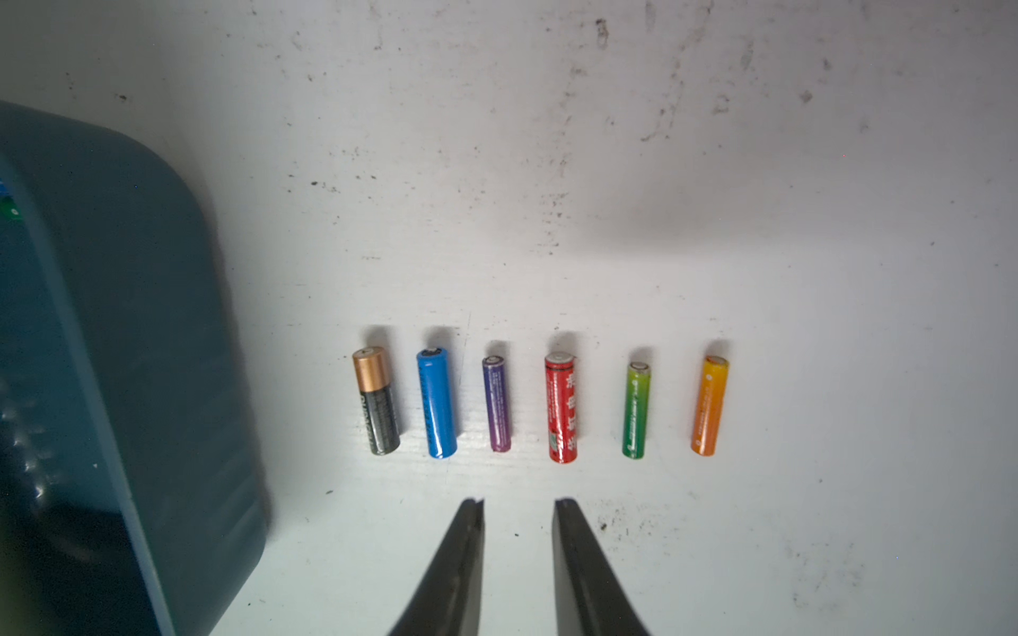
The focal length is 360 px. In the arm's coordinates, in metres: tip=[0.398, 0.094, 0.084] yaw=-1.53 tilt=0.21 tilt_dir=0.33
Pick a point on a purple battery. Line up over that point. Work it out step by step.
Purple battery: at (493, 363)
Going straight down, the gripper lands at: (520, 384)
Error right in the picture: about -0.012 m
Error up in the picture: about 0.013 m
Picture right, in the arm's axes = (cos(yaw), sin(yaw)) = (cos(-1.53), sin(-1.53)) = (0.041, -0.999)
Picture up, in the arm's axes = (-sin(yaw), cos(yaw)) = (0.999, 0.041)
Move = error right * picture right + error up * picture up = -0.012 * (0.041, -0.999) + 0.013 * (0.999, 0.041) = (0.012, 0.013) m
Goal = tip + move = (0.398, 0.094) + (0.012, 0.013) = (0.410, 0.107) m
Length of the move = sqrt(0.012^2 + 0.013^2) = 0.018 m
Lined up already (within 0.02 m)? 0.018 < 0.02, so yes
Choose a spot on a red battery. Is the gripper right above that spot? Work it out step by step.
Red battery: at (560, 363)
Going straight down, the gripper lands at: (520, 384)
Error right in the picture: about 0.017 m
Error up in the picture: about 0.015 m
Picture right, in the arm's axes = (cos(yaw), sin(yaw)) = (cos(-1.53), sin(-1.53)) = (0.041, -0.999)
Picture up, in the arm's axes = (-sin(yaw), cos(yaw)) = (0.999, 0.041)
Move = error right * picture right + error up * picture up = 0.017 * (0.041, -0.999) + 0.015 * (0.999, 0.041) = (0.016, -0.016) m
Goal = tip + move = (0.398, 0.094) + (0.016, -0.016) = (0.414, 0.078) m
Length of the move = sqrt(0.016^2 + (-0.016)^2) = 0.023 m
Lined up (within 0.02 m)? 0.023 >= 0.02, so no
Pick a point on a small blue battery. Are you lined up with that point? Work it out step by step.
Small blue battery: at (432, 359)
Going straight down, the gripper lands at: (520, 384)
Error right in the picture: about -0.039 m
Error up in the picture: about 0.016 m
Picture right, in the arm's axes = (cos(yaw), sin(yaw)) = (cos(-1.53), sin(-1.53)) = (0.041, -0.999)
Picture up, in the arm's axes = (-sin(yaw), cos(yaw)) = (0.999, 0.041)
Move = error right * picture right + error up * picture up = -0.039 * (0.041, -0.999) + 0.016 * (0.999, 0.041) = (0.014, 0.040) m
Goal = tip + move = (0.398, 0.094) + (0.014, 0.040) = (0.412, 0.134) m
Length of the move = sqrt(0.014^2 + 0.040^2) = 0.042 m
Lined up (within 0.02 m)? 0.042 >= 0.02, so no
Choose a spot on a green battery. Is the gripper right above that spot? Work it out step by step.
Green battery: at (638, 378)
Going straight down, the gripper lands at: (520, 384)
Error right in the picture: about 0.051 m
Error up in the picture: about 0.008 m
Picture right, in the arm's axes = (cos(yaw), sin(yaw)) = (cos(-1.53), sin(-1.53)) = (0.041, -0.999)
Picture up, in the arm's axes = (-sin(yaw), cos(yaw)) = (0.999, 0.041)
Move = error right * picture right + error up * picture up = 0.051 * (0.041, -0.999) + 0.008 * (0.999, 0.041) = (0.010, -0.051) m
Goal = tip + move = (0.398, 0.094) + (0.010, -0.051) = (0.408, 0.043) m
Length of the move = sqrt(0.010^2 + (-0.051)^2) = 0.052 m
Lined up (within 0.02 m)? 0.052 >= 0.02, so no
